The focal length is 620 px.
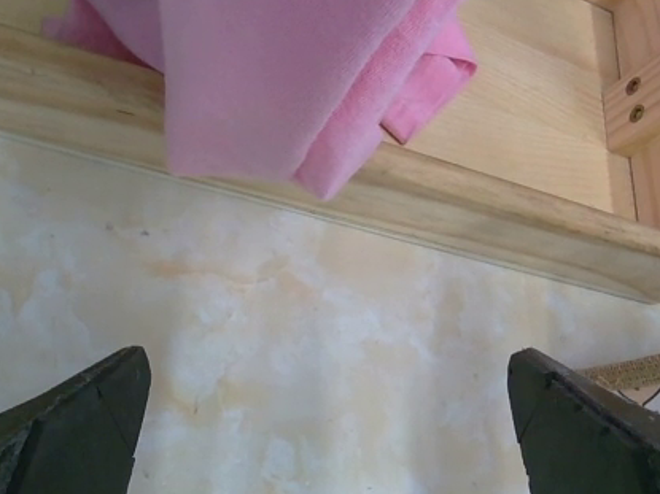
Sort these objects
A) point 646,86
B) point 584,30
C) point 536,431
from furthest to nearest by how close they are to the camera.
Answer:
point 584,30
point 646,86
point 536,431

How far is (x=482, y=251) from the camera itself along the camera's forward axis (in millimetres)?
320

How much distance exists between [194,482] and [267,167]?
5.06 inches

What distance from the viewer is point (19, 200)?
250 mm

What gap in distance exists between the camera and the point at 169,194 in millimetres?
276

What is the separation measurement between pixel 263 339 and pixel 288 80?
0.484 ft

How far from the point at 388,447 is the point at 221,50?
0.187 metres

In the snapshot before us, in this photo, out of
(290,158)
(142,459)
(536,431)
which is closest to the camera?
(536,431)

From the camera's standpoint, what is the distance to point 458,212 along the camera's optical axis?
0.284m

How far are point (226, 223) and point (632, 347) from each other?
0.782ft

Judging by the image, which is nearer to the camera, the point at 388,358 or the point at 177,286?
the point at 177,286

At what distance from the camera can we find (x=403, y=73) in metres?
0.149

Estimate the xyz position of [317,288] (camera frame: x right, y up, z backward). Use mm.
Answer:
(-6, -19, -287)

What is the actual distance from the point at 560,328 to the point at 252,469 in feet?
0.610

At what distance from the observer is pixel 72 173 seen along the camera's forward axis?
263 mm

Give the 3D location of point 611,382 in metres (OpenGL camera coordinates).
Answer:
(0.131, -0.063, -0.286)

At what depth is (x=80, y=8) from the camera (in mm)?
253

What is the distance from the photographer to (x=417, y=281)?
0.309 m

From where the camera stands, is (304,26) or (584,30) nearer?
(304,26)

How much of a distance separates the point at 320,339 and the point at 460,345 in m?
0.074

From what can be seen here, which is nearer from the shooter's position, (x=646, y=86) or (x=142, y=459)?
(x=142, y=459)

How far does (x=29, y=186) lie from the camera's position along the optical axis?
25.4 cm

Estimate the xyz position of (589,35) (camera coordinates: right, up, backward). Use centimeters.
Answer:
(17.6, 14.3, -43.1)
